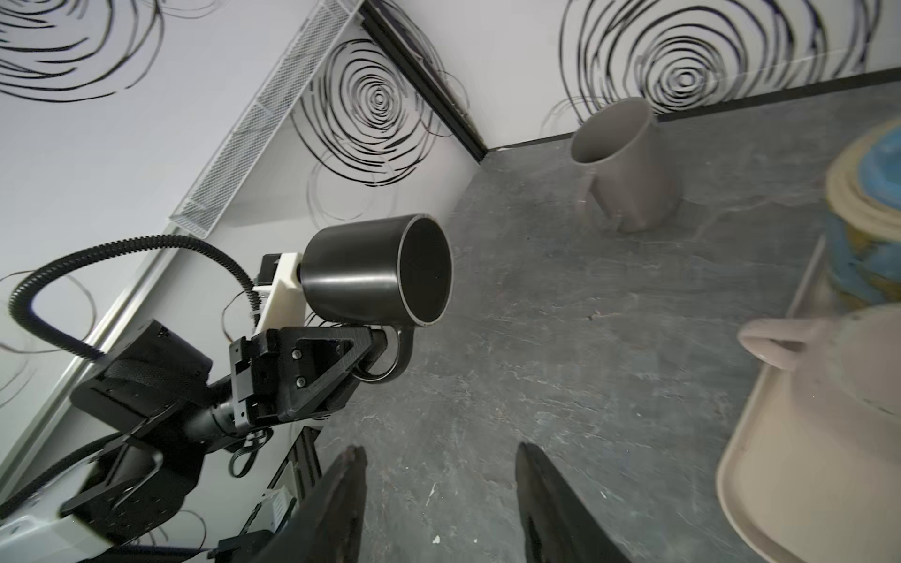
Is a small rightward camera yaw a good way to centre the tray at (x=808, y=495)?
yes

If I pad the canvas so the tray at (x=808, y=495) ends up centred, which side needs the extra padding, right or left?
right

